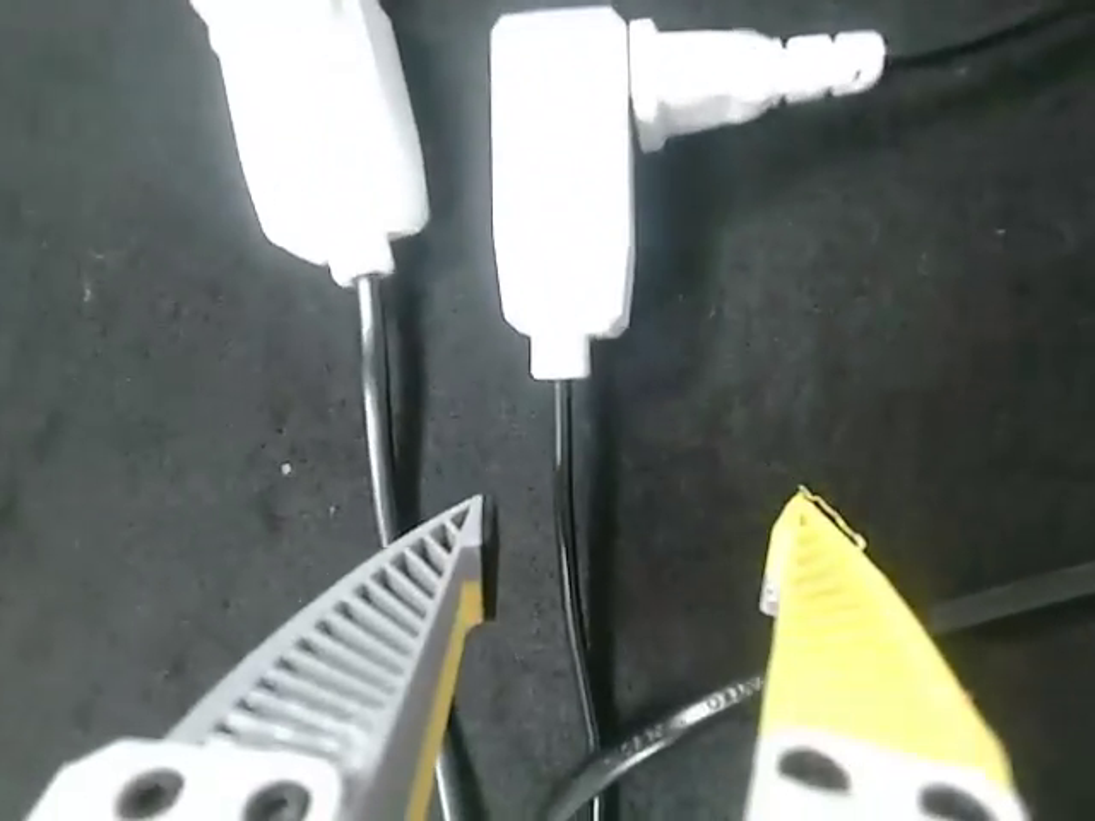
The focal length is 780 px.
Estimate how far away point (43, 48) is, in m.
0.178
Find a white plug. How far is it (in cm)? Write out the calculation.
Location: (751, 72)
Edges: (630, 85), (871, 85)
Size in the image = 871 − 630 = 241 px
Physical size ≈ 3.7 cm
Depth = focal length × physical size ÷ size in the image = 780 × 3.7 ÷ 241 = 12.0 cm
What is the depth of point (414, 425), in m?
0.150
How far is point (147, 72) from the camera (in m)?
0.170
